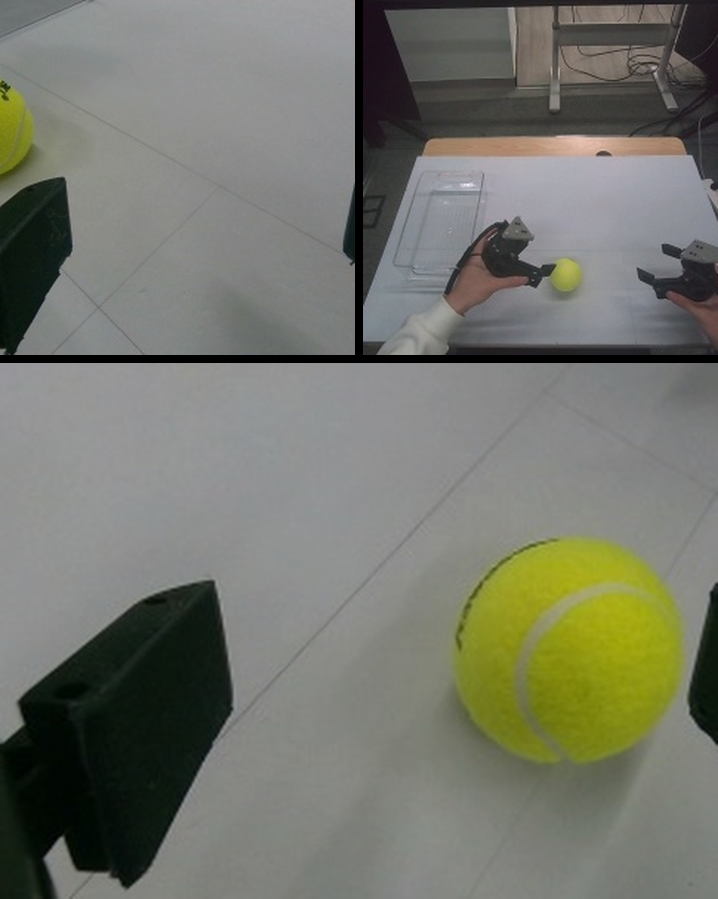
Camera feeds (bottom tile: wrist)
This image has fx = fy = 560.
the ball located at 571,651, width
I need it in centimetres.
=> 6.1 centimetres, roughly.
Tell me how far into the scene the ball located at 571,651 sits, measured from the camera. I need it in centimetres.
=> Looks like 14.1 centimetres.
